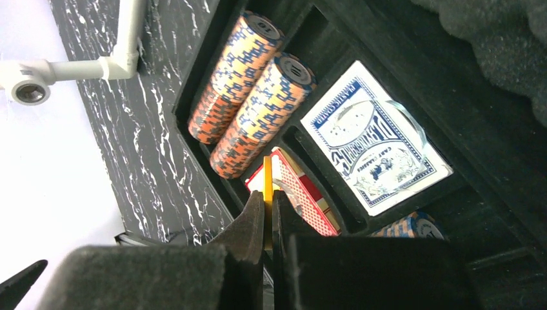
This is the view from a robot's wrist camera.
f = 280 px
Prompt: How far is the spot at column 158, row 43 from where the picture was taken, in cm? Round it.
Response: 38 cm

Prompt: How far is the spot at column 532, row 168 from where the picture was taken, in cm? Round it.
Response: 11 cm

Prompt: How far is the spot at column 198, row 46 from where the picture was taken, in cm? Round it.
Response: 25 cm

